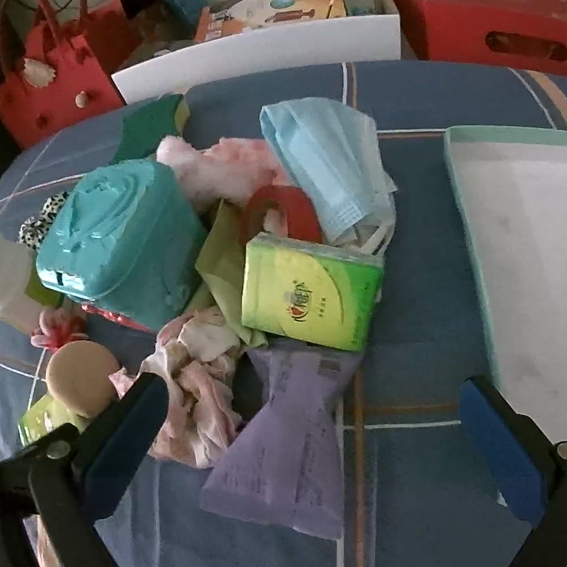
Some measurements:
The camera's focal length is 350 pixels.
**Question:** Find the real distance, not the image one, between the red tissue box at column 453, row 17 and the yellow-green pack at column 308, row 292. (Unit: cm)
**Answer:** Close to 44.5 centimeters.

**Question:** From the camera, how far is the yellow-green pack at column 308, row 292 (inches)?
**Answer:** Maybe 6.2 inches.

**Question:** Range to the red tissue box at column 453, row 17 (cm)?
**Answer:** Approximately 34.7 centimeters.

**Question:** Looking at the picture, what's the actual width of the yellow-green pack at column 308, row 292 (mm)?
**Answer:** Somewhere near 61 millimeters.

